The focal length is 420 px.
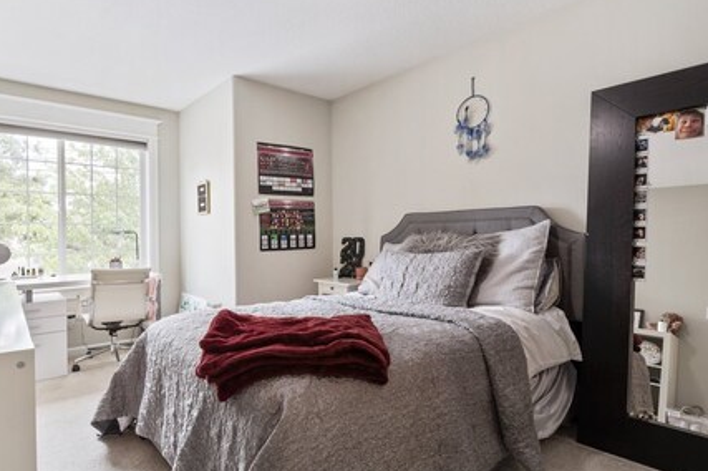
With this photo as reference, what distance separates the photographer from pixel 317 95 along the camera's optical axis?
4139mm

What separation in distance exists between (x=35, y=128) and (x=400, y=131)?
3371mm

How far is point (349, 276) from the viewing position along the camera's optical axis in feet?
12.5

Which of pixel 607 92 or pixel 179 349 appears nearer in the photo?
pixel 179 349

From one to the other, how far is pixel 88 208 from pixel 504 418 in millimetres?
4169

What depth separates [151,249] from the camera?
432cm

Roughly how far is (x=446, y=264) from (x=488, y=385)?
902mm

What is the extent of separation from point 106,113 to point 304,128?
1.98 m

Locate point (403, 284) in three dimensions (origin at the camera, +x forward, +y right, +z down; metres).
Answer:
(2.67, 0.30, 0.32)

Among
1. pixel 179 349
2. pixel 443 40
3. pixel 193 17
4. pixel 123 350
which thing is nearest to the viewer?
pixel 179 349

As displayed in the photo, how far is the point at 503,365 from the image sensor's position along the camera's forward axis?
1828 mm

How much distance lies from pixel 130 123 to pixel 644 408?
4700 mm

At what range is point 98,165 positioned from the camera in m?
4.08

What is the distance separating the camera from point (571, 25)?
2.70m

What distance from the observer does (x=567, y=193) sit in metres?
2.67

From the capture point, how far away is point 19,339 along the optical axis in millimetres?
923

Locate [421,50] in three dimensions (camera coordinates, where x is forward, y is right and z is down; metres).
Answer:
(3.25, 0.49, -1.38)

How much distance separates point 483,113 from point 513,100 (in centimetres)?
22

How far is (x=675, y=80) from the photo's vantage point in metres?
2.18

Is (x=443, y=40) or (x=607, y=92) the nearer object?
(x=607, y=92)

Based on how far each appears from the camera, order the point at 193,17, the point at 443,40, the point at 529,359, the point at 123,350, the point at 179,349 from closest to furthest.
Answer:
the point at 179,349
the point at 529,359
the point at 193,17
the point at 443,40
the point at 123,350

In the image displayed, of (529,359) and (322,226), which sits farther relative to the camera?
(322,226)

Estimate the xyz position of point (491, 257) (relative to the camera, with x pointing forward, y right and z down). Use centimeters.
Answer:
(266, 83, 14)
